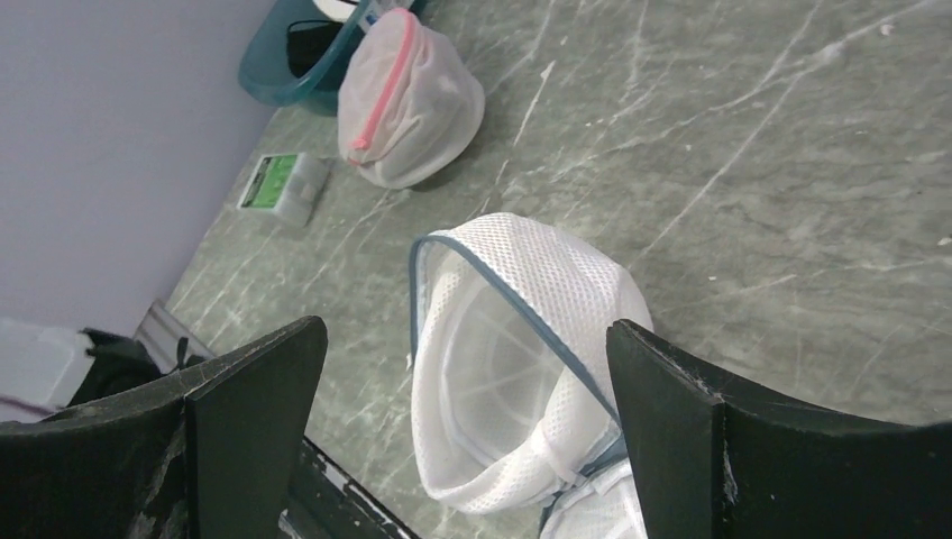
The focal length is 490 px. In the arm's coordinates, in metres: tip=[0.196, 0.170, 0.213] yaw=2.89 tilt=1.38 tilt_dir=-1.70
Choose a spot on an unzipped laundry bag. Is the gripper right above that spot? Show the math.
Unzipped laundry bag: at (528, 292)
Where the gripper would land: (655, 424)
Gap right in the image ≈ -0.027 m
Gap up in the image ≈ 0.055 m
Image right, in the arm's axes = (cos(yaw), sin(yaw)) = (cos(2.89), sin(2.89)) = (-0.969, 0.249)
Image up, in the arm's axes = (-sin(yaw), cos(yaw)) = (-0.249, -0.969)
Move = gap right · image right + gap up · image up = -0.027 · (-0.969, 0.249) + 0.055 · (-0.249, -0.969) = (0.012, -0.060) m
New position = tip + move = (0.196, 0.170) + (0.012, -0.060) = (0.208, 0.110) m
Distance to move = √(0.012² + (-0.060)²) = 0.061 m
Lined up (within 0.02 m)? 0.061 ≥ 0.02, so no
